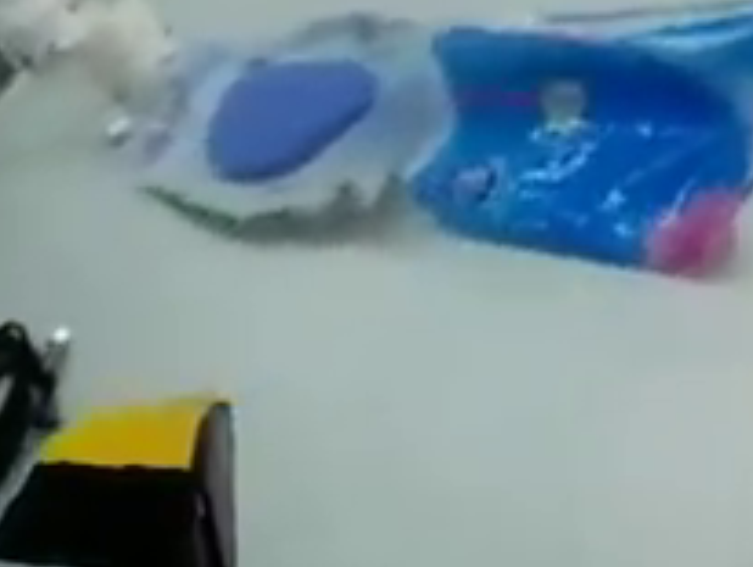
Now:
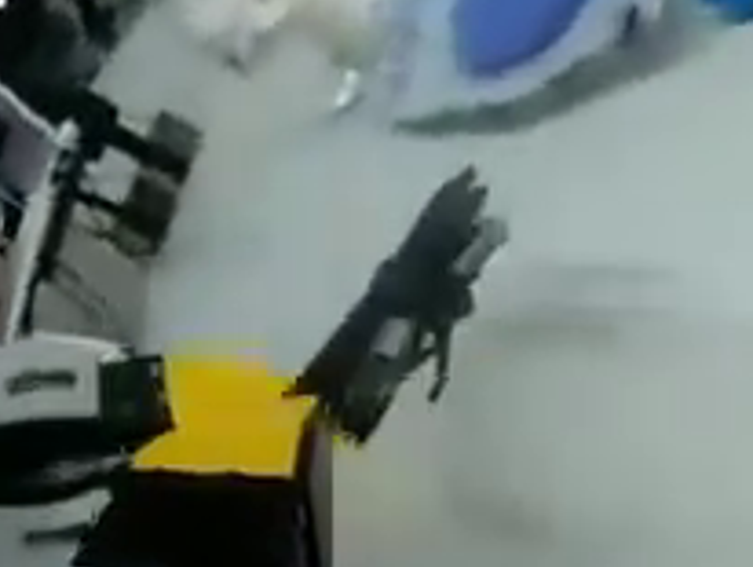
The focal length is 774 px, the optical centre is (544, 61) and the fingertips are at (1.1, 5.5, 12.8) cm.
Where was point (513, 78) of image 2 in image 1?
[245, 193]
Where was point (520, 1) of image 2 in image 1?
[277, 118]
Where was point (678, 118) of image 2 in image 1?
[361, 302]
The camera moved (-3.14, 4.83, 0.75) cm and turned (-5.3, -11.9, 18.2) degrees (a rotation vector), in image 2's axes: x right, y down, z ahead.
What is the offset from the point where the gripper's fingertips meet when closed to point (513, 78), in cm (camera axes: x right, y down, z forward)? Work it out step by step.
Match in image 1: (245, 193)
Lens distortion: too large to triangulate
Estimated depth ≈ 34.2 cm
Right of the camera = (x - centre x) * depth / focal length = (513 - 544) * 34.2 / 774 = -1.4 cm
Down from the camera = (y - centre y) * depth / focal length = (78 - 61) * 34.2 / 774 = 0.8 cm
Offset = (right, down, depth) - fingertips = (-1.4, 0.8, 34.2) - (1.1, 5.5, 12.8) = (-2.5, -4.7, 21.4) cm
Between the fingers? no
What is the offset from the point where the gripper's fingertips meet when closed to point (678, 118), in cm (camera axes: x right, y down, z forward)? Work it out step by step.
Match in image 1: (361, 302)
Lens distortion: too large to triangulate
Estimated depth ≈ 26.6 cm
Right of the camera = (x - centre x) * depth / focal length = (678 - 544) * 26.6 / 774 = 4.6 cm
Down from the camera = (y - centre y) * depth / focal length = (118 - 61) * 26.6 / 774 = 2.0 cm
Offset = (right, down, depth) - fingertips = (4.6, 2.0, 26.6) - (1.1, 5.5, 12.8) = (3.5, -3.5, 13.8) cm
Between the fingers? no
